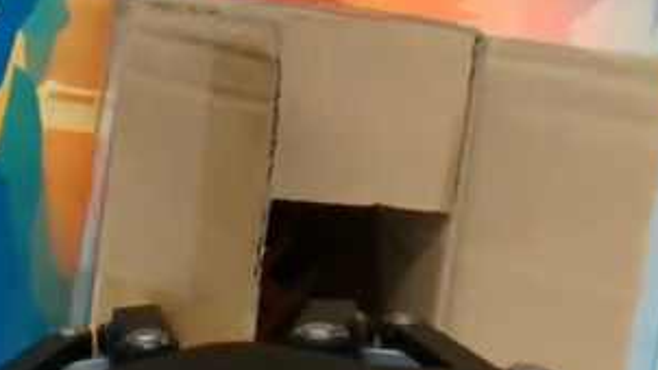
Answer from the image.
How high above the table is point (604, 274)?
It's 0.159 m up.
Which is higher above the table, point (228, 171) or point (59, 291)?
Point (228, 171) is higher.
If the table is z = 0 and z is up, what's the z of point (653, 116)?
Its height is 0.158 m.
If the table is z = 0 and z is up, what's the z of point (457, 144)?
Its height is 0.147 m.
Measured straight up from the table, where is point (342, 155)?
It's 0.147 m up.
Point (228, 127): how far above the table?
It's 0.201 m up.
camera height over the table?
The camera is at 0.431 m.
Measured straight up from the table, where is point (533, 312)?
Its height is 0.157 m.
